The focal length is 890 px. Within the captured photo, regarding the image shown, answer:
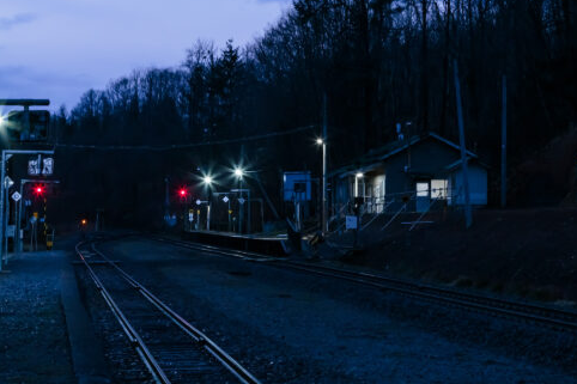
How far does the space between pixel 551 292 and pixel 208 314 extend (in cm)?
903

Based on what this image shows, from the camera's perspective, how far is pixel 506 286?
2476 centimetres

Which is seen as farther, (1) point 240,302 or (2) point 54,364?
(1) point 240,302

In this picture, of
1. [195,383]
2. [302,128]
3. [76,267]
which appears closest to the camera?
[195,383]

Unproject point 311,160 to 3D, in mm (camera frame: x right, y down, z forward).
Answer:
(2097, -2792, 79339)

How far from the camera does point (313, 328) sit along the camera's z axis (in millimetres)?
16820

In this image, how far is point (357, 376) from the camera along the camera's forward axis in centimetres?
1176

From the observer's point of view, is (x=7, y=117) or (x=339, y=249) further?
(x=339, y=249)

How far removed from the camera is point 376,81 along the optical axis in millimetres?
65427

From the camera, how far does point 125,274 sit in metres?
32.2

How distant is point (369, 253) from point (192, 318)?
19.8 meters

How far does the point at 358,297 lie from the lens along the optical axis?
22752 mm

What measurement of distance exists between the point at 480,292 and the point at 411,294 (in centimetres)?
326

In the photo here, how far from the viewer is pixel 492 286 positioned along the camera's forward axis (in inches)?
1001

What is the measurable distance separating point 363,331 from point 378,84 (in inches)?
2218

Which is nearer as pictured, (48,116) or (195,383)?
(195,383)

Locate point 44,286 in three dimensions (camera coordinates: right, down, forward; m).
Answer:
(-7.19, 2.79, 26.26)

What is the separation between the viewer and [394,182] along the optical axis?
54.6 meters

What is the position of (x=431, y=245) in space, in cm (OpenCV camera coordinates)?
(555, 209, 3427)

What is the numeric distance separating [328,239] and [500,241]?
14.1 metres

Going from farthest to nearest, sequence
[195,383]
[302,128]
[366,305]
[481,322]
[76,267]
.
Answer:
[302,128] > [76,267] > [366,305] > [481,322] > [195,383]

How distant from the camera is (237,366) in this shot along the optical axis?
1210cm

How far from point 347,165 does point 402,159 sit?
639cm
